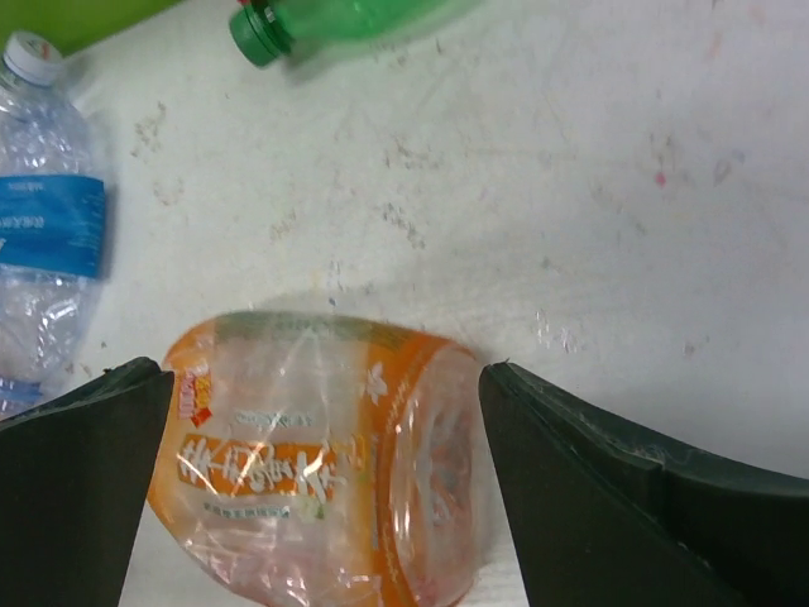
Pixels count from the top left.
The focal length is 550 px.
Operator: Okay so which is closer to the fingers, the white cap near x=30, y=56 or the green bottle?
Robot: The green bottle
